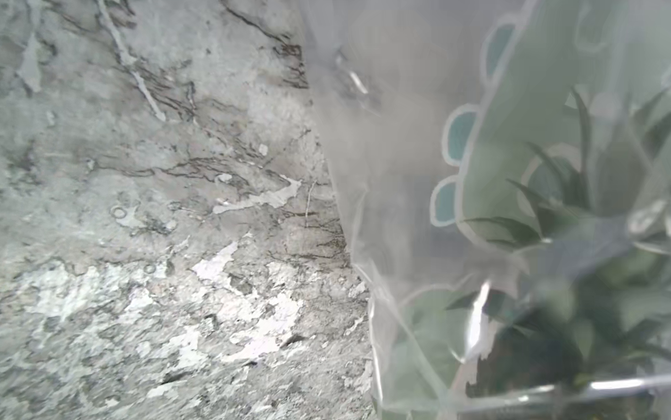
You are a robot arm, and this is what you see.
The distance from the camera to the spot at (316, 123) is 8.1 inches.
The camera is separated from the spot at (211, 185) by 7.7 inches.
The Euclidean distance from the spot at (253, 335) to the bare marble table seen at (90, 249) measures 3.9 inches.
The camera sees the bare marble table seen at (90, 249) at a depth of 7.4 inches.
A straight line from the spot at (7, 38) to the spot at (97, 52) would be 0.9 inches long.
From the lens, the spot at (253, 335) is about 9.4 inches away.
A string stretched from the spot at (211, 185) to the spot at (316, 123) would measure 2.5 inches.
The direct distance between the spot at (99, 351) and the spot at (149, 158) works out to 4.0 inches.
